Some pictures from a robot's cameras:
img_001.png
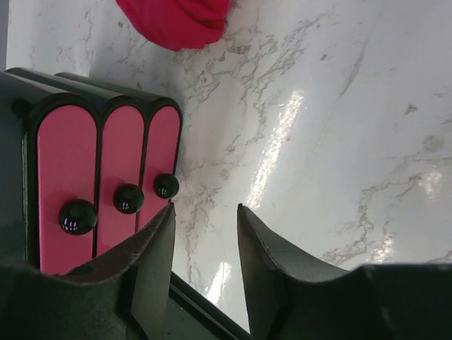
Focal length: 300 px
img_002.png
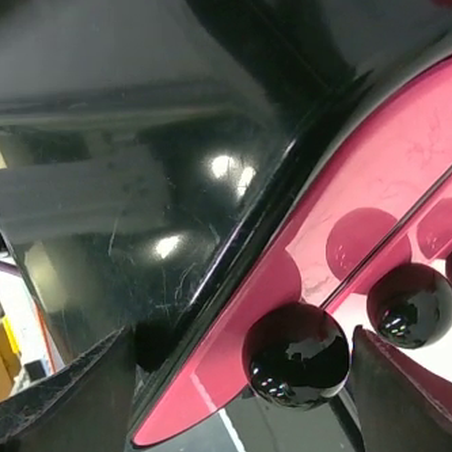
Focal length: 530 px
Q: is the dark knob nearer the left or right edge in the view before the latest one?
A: left
